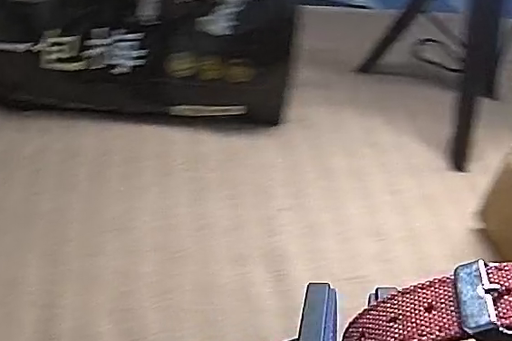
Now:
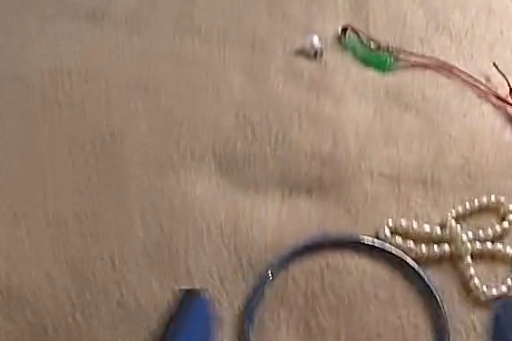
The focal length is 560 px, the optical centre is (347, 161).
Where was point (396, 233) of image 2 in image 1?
out of view
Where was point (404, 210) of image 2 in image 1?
out of view
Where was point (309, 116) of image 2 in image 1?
out of view
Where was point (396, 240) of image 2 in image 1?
out of view
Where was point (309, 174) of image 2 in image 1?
out of view
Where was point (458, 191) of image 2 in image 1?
out of view
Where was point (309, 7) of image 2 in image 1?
out of view
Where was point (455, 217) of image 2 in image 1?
out of view
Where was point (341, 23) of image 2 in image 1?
out of view
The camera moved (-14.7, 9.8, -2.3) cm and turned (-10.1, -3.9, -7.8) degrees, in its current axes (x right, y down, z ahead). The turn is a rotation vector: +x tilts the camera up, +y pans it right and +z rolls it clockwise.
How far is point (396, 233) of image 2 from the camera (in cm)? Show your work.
In image 1: out of view, so can't triangulate
Depth by eye ≈ 20.7 cm
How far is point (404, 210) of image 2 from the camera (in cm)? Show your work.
In image 1: out of view, so can't triangulate
Depth by eye ≈ 21.5 cm
